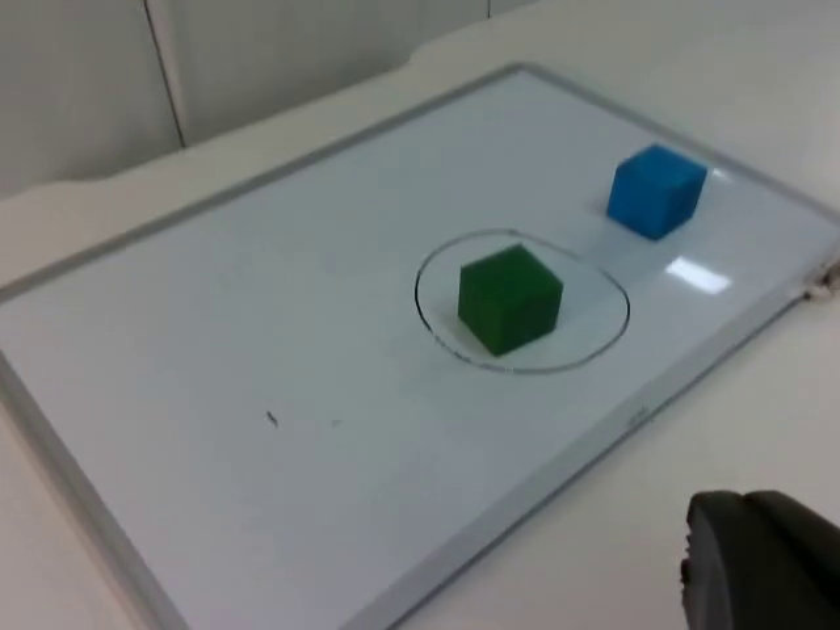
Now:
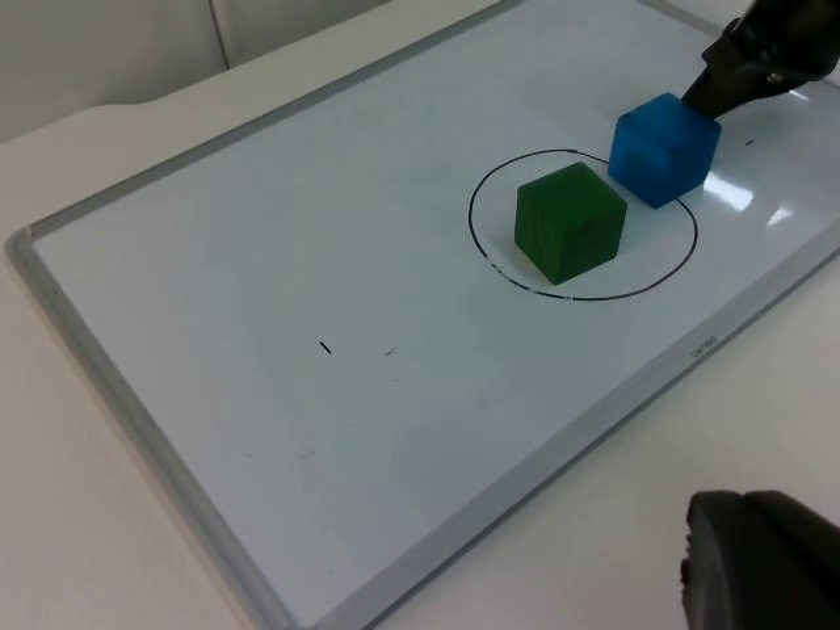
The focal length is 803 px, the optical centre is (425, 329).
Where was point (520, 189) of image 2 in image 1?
[462, 269]
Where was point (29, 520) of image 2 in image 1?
out of view
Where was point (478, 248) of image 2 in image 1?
[423, 323]
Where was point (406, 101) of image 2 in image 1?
[355, 183]
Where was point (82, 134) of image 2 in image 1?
[34, 210]
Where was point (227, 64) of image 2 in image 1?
[183, 143]
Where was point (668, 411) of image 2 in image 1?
[604, 480]
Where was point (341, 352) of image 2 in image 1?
[287, 423]
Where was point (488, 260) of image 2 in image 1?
[433, 334]
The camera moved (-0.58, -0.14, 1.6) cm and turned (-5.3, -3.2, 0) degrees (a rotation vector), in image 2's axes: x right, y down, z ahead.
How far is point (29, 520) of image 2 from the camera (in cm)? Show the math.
Same point in image 1: out of view, so can't triangulate
Depth ≈ 43.5 cm
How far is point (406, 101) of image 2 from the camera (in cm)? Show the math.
Same point in image 1: (355, 183)
Lens distortion: small
Corrected for the turn = (355, 183) rotated by (5.3, 3.2, 0) degrees = (399, 105)
Disparity in x = 399 - 406 = -7 px, too small to triangulate
Depth ≈ 67.4 cm
